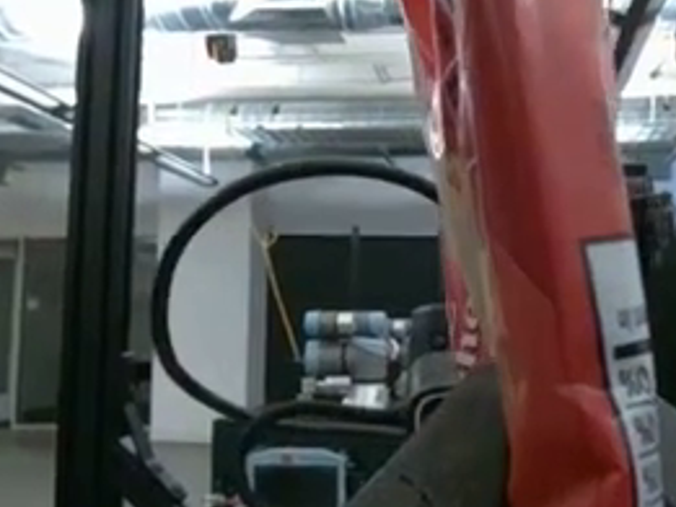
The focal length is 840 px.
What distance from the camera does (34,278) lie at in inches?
183.82

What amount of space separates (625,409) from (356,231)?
471.6 centimetres

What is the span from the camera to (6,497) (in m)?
3.997

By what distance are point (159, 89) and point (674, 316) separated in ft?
9.668

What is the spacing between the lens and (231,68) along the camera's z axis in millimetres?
4573

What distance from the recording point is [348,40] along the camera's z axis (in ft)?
14.150

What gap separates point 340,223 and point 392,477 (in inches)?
189.28

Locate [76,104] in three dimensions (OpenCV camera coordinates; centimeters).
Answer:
(-17.1, -9.9, 58.3)

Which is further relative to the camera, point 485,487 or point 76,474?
point 76,474

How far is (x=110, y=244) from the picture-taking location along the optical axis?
577mm

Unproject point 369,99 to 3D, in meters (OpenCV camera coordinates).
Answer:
(0.184, -0.843, 4.594)

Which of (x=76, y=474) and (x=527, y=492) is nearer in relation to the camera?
(x=527, y=492)

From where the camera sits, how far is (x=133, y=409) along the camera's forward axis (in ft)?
1.961

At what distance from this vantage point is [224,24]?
12.820 ft

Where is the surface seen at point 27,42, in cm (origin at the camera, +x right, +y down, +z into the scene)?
(-137.7, -95.2, 396.6)

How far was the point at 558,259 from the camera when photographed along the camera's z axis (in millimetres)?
68

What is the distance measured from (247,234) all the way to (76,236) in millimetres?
4456

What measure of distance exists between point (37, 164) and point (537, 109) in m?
5.066

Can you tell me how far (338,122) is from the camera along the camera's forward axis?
4.711 metres
